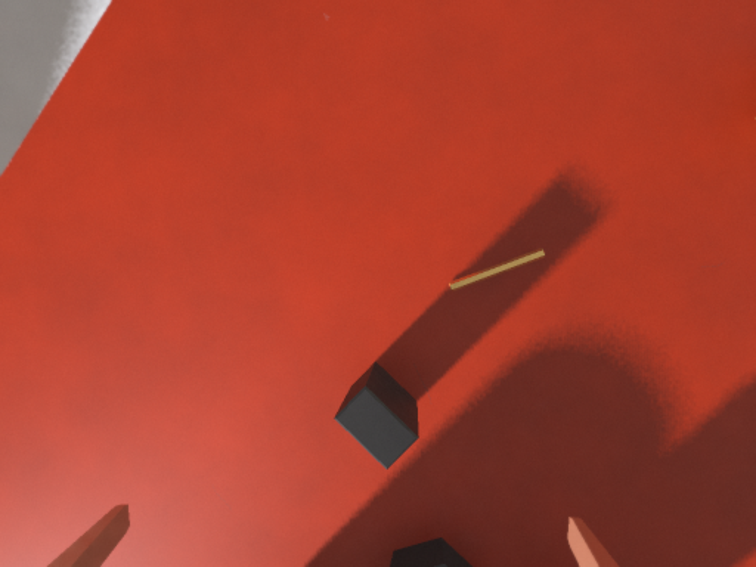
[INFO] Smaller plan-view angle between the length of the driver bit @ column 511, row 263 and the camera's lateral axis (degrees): 21
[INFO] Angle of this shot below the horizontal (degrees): 86
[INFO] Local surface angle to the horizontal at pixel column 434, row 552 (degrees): 90
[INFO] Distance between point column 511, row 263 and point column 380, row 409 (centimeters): 8.7
